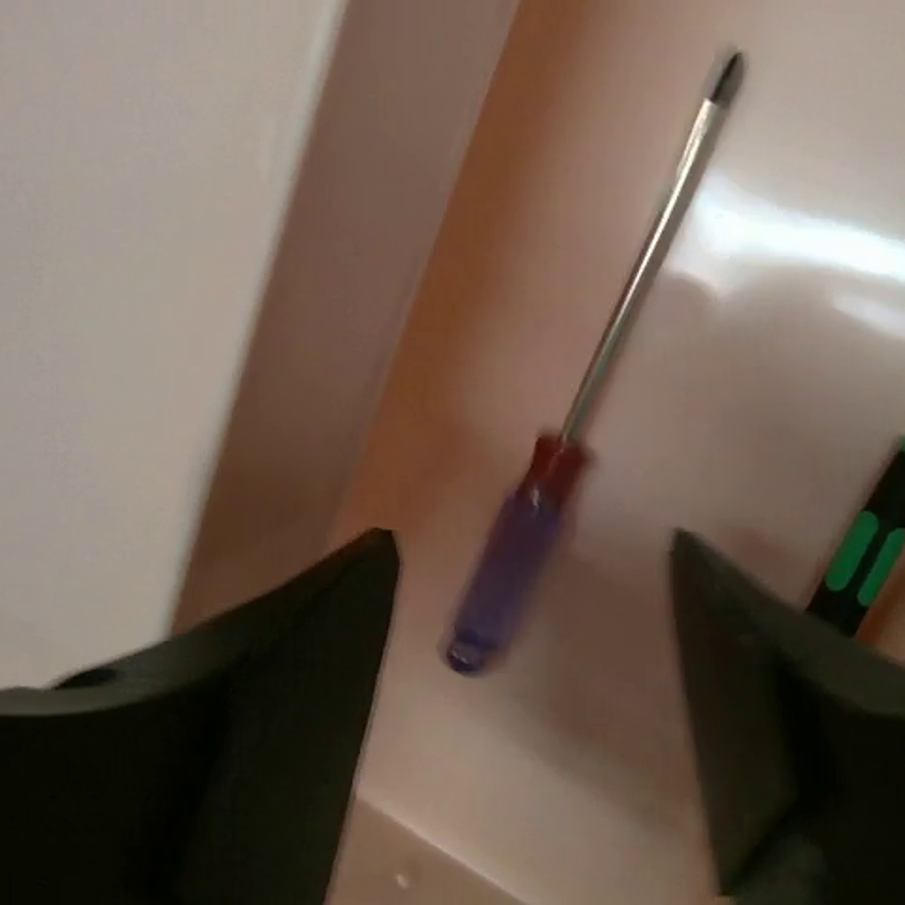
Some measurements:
[INFO] the green screwdriver left/right of gripper: right
[INFO] gripper advance to level with the green screwdriver (centimeters): 1.1
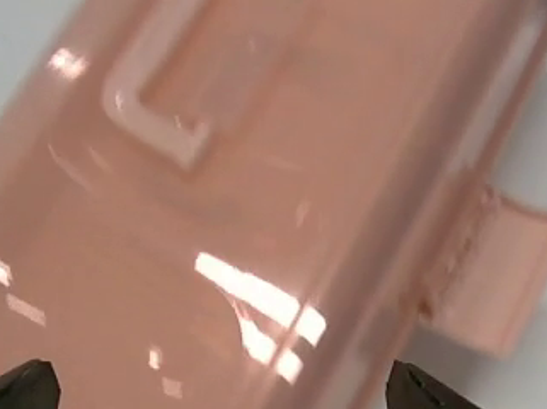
[INFO] the white handle left/right of gripper: left
[INFO] gripper advance to level with the white handle (centimeters): 20.6
